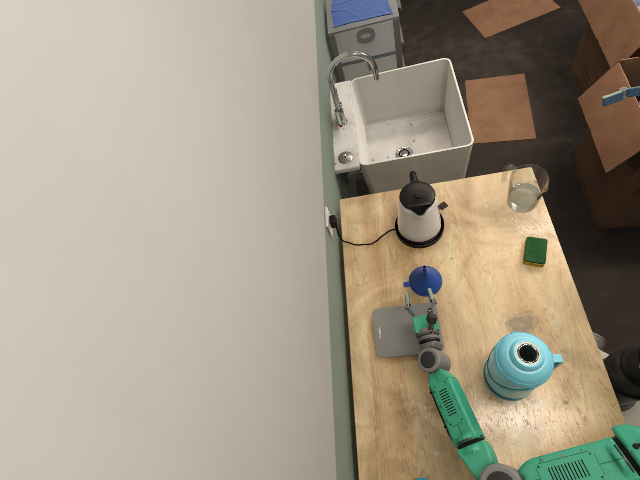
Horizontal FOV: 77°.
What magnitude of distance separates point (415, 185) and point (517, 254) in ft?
1.412

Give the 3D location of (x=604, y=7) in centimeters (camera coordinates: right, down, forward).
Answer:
(153.0, -125.0, 216.7)

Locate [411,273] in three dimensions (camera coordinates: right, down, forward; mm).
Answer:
(328, 120, 1444)

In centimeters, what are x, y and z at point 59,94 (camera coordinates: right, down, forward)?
(-20.8, -11.6, 32.2)

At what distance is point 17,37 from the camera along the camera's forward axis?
29.2 centimetres

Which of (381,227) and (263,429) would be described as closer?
(263,429)

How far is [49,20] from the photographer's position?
0.323 meters

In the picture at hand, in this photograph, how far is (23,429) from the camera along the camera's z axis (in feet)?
0.831

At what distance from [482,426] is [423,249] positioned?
603 mm

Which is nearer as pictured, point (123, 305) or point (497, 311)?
point (123, 305)

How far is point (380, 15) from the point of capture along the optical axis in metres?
2.176

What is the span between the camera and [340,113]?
6.032 feet

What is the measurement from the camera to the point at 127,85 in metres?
0.411

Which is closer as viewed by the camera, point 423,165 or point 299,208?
point 299,208

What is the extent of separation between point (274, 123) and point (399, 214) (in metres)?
0.644

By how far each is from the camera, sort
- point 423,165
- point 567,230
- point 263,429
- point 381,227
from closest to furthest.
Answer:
point 263,429 < point 381,227 < point 423,165 < point 567,230

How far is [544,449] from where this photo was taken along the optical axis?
3.673 feet

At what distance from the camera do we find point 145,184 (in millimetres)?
416

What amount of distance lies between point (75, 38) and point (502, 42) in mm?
3427

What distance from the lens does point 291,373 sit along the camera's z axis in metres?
0.790

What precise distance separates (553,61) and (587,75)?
38.6 centimetres

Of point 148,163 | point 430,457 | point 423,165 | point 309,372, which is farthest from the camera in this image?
point 423,165

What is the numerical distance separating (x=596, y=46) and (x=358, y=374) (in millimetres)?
2455
